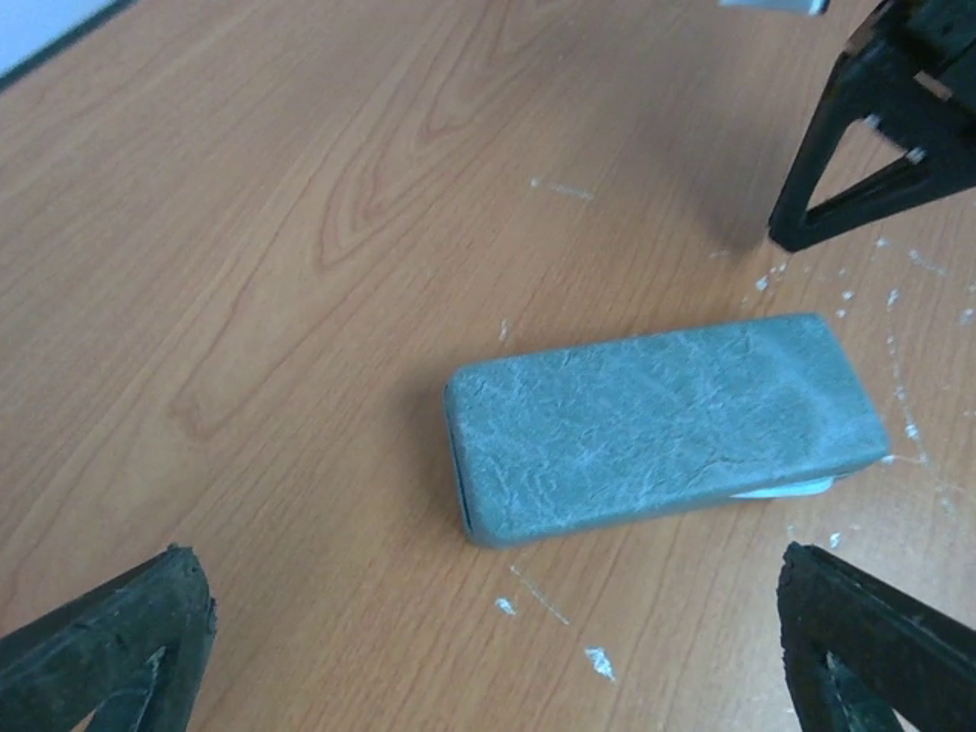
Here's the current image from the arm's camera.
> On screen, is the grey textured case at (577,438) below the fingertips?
No.
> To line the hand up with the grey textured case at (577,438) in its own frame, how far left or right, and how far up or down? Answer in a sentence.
It's 3.1 cm right and 4.0 cm down in the gripper's frame.
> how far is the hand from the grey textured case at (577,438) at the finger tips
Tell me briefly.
Estimated at 12.1 cm.
